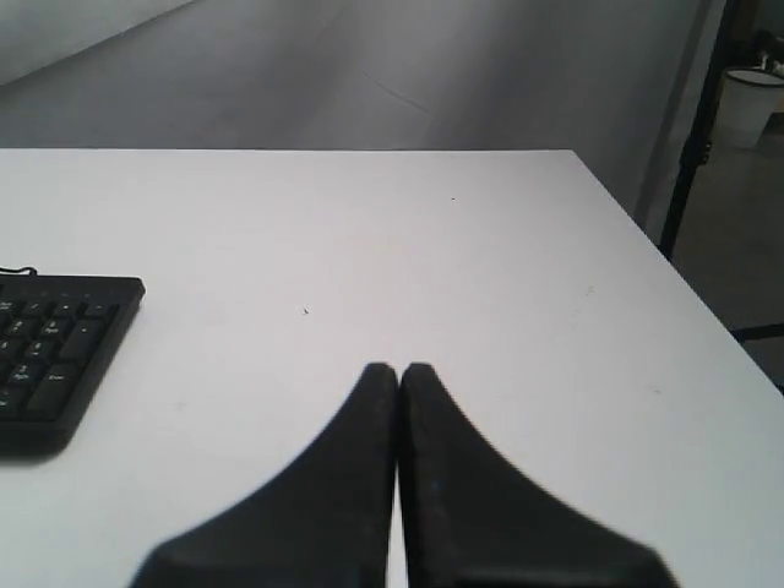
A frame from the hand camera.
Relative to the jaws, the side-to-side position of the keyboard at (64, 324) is 0.198 metres left.
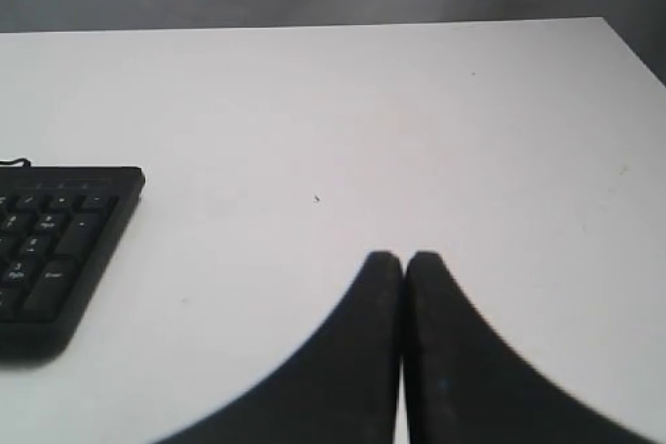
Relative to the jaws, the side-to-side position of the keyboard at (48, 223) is 0.195 metres left.
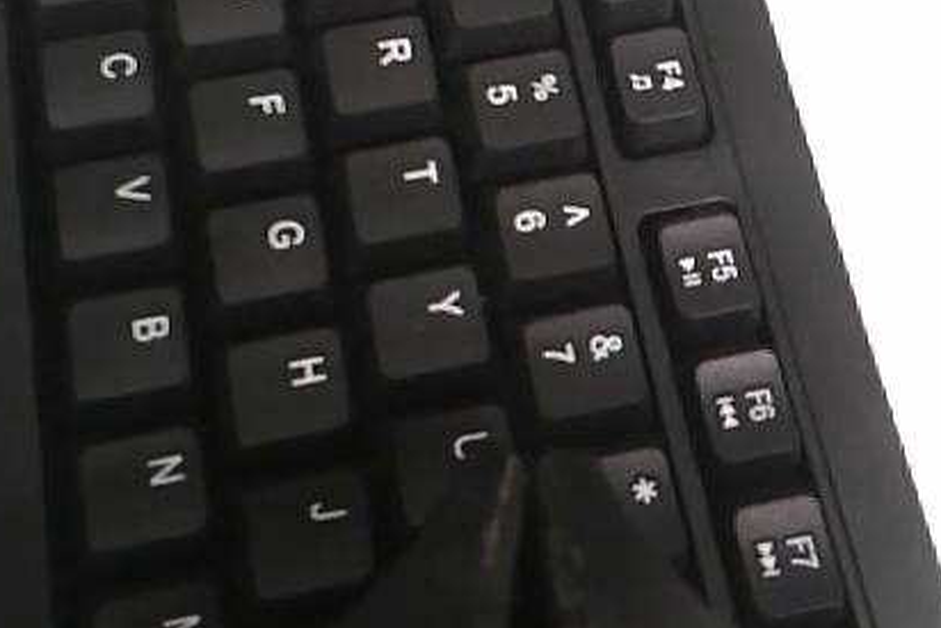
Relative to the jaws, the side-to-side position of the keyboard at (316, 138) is 0.029 metres left.
